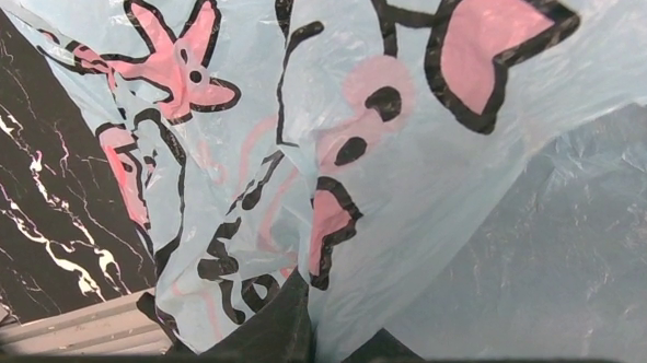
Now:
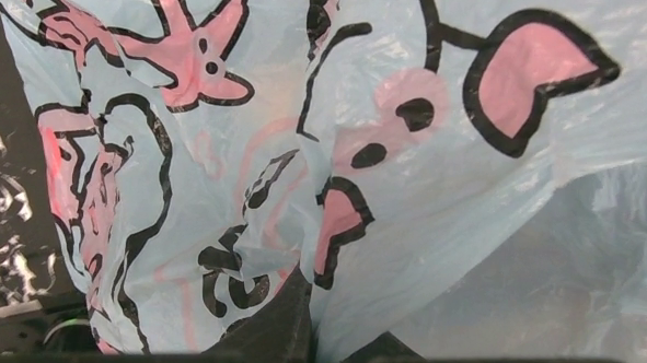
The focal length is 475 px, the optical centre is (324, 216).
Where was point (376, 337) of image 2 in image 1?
on the gripper
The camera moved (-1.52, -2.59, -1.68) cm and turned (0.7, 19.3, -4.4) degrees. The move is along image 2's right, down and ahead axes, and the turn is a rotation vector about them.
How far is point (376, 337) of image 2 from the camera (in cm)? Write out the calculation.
Same point in image 1: it moves with the camera, so can't triangulate
Estimated depth ≈ 8.8 cm
